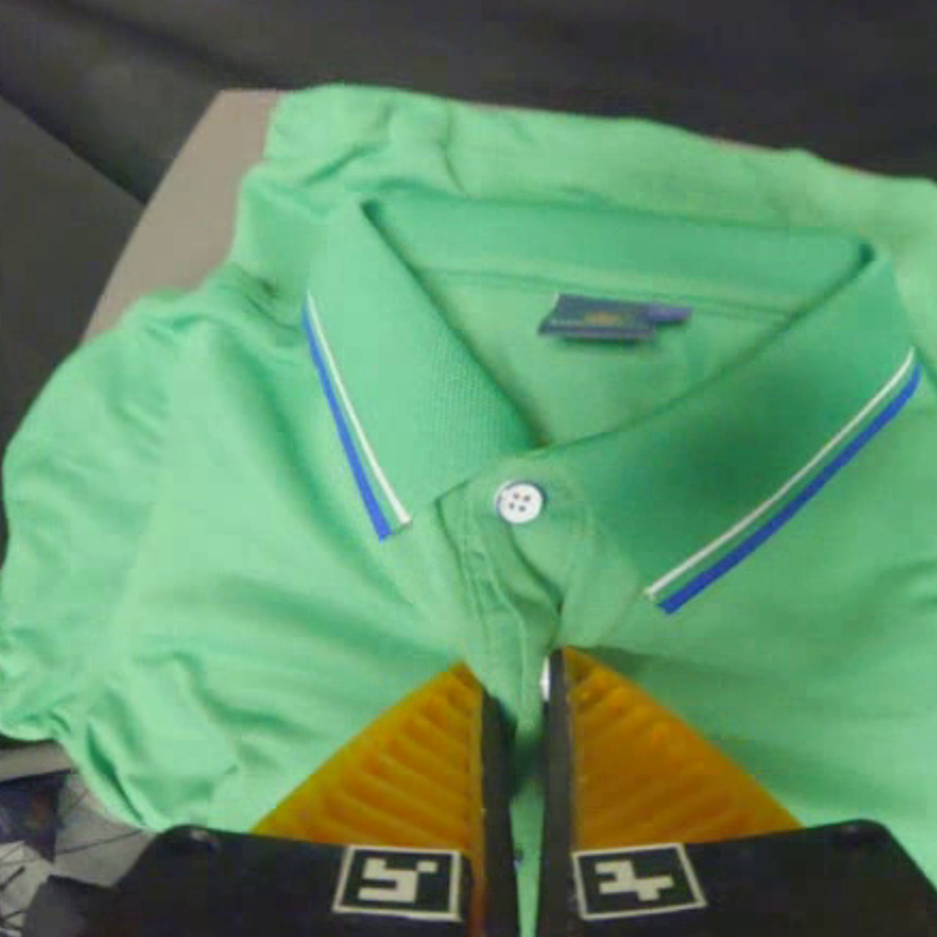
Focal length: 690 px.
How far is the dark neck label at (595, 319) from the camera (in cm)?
18.3
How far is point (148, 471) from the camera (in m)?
0.19
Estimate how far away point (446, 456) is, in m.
0.17
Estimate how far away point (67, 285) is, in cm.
77.5
